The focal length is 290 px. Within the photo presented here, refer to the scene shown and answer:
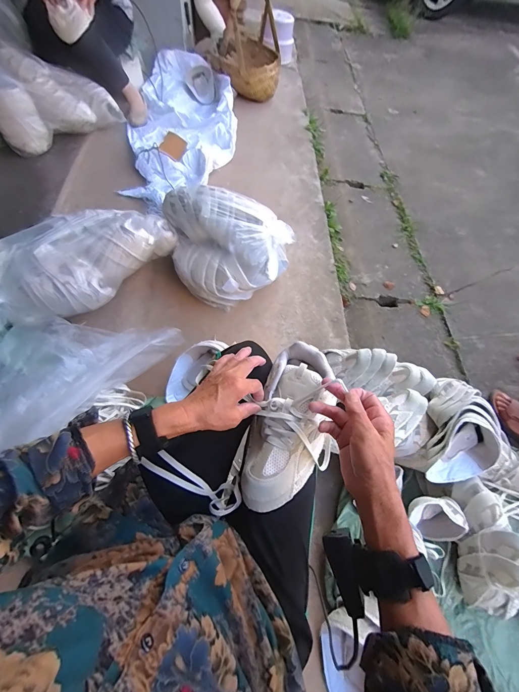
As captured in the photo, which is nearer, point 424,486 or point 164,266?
point 424,486

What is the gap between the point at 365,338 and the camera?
100.5 cm

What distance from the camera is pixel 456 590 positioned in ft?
2.12

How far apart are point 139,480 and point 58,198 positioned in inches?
50.34

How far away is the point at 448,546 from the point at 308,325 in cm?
69.0

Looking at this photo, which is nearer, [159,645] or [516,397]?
[159,645]

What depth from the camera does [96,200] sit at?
1257 millimetres

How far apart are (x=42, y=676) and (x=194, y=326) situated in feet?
2.79

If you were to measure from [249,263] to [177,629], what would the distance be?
0.76 metres

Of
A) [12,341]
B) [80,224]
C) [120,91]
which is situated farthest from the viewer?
[120,91]

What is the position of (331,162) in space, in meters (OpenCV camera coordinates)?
(0.373, -0.943, 1.474)

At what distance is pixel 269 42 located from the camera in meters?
1.62

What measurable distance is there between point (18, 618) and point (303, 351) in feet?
1.27

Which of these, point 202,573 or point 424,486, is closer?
point 202,573

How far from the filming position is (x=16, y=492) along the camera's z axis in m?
0.25

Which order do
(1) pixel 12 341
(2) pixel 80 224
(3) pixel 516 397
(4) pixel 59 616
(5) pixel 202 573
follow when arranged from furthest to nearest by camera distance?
(3) pixel 516 397, (2) pixel 80 224, (1) pixel 12 341, (5) pixel 202 573, (4) pixel 59 616

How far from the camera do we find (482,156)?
5.236 feet

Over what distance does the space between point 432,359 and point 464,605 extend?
65.4 cm

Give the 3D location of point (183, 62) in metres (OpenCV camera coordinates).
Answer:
(-0.465, -1.733, 1.750)

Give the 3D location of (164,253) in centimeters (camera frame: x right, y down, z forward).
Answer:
(-31.0, -30.0, 93.2)

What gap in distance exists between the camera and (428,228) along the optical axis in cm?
130.0

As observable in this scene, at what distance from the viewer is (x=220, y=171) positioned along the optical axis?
4.308 ft

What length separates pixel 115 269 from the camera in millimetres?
819
